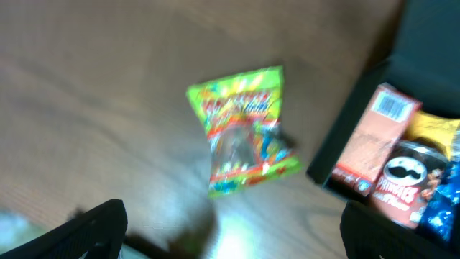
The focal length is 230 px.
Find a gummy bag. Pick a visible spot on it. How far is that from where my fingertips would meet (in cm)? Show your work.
Where the fingertips would meet: pixel (229, 212), depth ≈ 9.5 cm
Gummy bag: pixel (235, 101), depth ≈ 35.9 cm
Forward = object depth - fingertip depth = 35.9 - 9.5 = 26.4 cm
Right of the fingertips ≈ 0.6 cm
Down from the fingertips ≈ -7.8 cm
Straight-line distance = √(forward² + right² + down²) = √(26.4² + 0.6² + (-7.8)²) = 27.5 cm
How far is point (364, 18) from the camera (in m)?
0.36
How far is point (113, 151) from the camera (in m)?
0.41
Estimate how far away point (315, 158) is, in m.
0.36
